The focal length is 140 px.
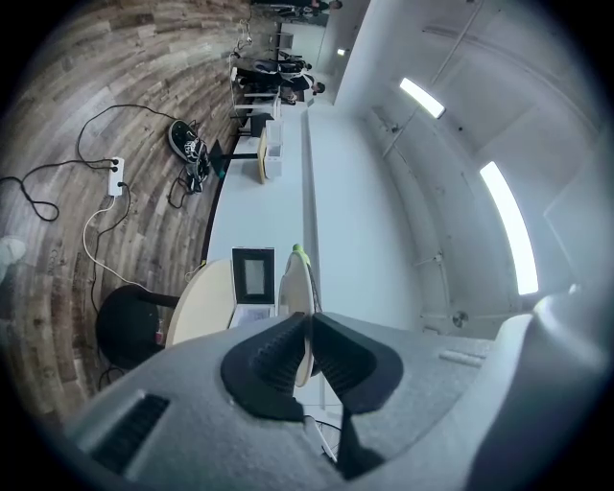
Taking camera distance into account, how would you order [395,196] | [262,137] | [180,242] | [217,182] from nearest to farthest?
[180,242], [262,137], [217,182], [395,196]

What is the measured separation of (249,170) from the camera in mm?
2157

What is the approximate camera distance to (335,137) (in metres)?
2.62

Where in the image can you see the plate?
(302, 298)

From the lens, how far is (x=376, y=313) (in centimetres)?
163.2

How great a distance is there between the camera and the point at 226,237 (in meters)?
1.77

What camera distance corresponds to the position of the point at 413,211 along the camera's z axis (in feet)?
6.92

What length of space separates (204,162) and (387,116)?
3.76 meters

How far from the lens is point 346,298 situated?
163.4 centimetres

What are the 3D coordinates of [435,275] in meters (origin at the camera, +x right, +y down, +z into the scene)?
(1.821, 0.474, 1.641)

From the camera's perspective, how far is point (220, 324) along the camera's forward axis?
0.57 meters

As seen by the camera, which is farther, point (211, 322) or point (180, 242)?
point (180, 242)

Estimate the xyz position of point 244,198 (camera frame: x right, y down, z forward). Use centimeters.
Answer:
(-92.2, -64.0, 197.8)

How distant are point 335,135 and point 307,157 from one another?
3.142 feet

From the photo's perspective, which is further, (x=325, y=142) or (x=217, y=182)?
(x=325, y=142)

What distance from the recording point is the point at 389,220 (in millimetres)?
2131

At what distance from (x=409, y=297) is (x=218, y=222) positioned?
2915 millimetres

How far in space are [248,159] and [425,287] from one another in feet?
11.65
